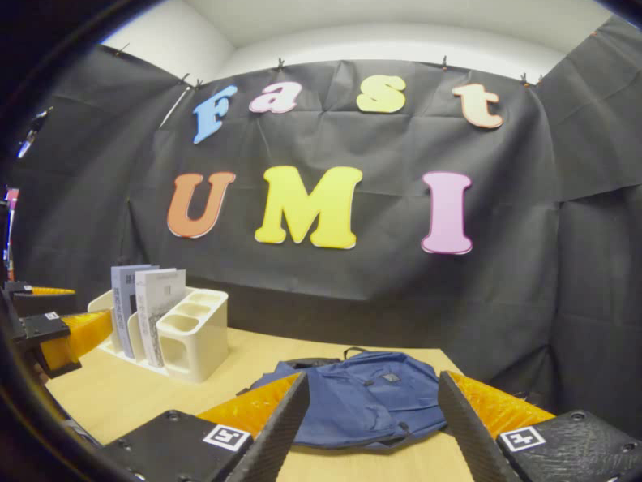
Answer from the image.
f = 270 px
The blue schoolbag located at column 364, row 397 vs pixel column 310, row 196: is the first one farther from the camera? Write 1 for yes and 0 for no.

0

